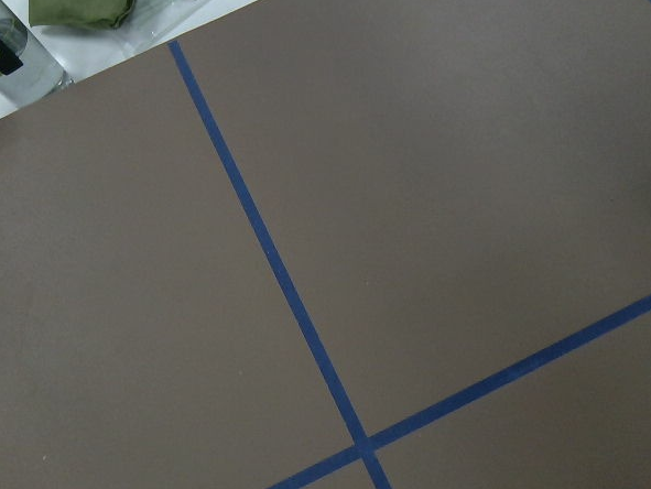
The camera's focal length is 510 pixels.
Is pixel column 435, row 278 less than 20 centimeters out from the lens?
no
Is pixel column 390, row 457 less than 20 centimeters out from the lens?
no
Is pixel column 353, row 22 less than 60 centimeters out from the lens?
yes
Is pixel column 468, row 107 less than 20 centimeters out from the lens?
no
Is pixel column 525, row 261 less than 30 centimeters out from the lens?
no
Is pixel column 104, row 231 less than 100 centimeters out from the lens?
yes
